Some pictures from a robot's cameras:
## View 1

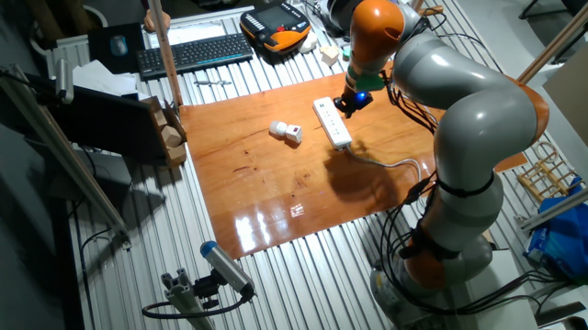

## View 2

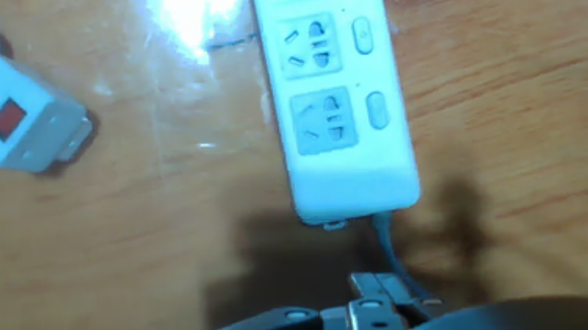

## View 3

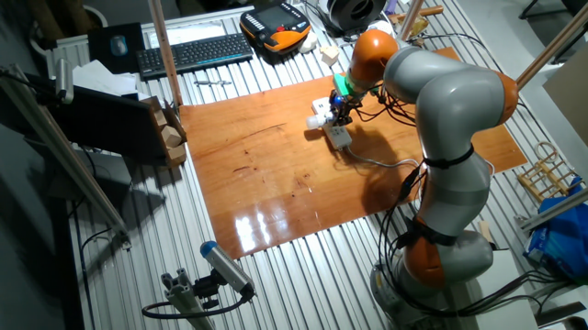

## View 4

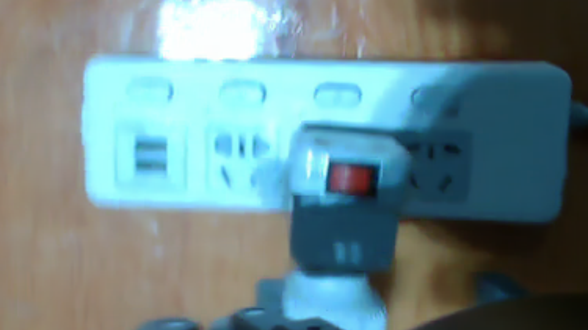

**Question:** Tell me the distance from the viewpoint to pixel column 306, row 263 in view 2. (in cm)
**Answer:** 43.1 centimeters

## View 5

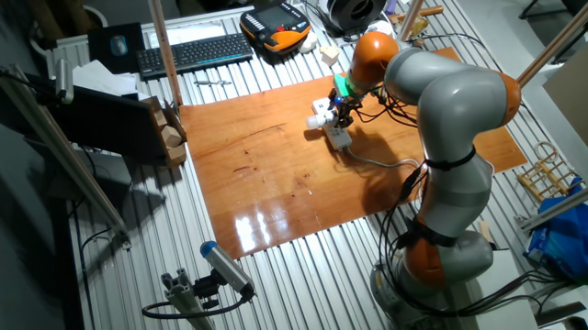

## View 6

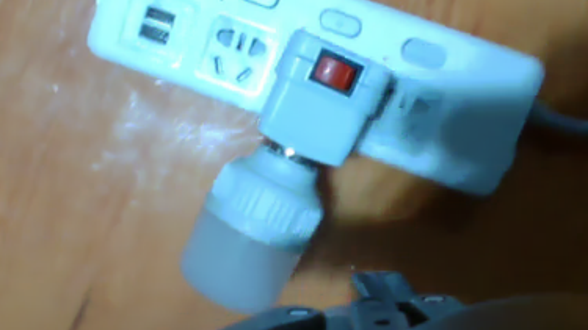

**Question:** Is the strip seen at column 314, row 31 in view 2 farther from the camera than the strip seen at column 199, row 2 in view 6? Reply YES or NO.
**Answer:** YES

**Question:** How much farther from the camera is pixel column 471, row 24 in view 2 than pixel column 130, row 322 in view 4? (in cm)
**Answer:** 5.9 centimeters

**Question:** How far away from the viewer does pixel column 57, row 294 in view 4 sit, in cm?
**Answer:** 36.6 centimeters

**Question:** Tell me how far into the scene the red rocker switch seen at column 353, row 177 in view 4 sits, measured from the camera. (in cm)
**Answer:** 25.1 centimeters

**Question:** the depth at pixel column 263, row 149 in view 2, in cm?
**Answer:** 42.1 centimeters

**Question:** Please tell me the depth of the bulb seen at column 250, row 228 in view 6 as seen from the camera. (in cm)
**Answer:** 28.5 centimeters

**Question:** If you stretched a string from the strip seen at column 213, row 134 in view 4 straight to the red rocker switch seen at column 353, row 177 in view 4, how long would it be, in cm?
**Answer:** 8.8 centimeters

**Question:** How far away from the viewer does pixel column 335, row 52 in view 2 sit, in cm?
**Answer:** 38.8 centimeters

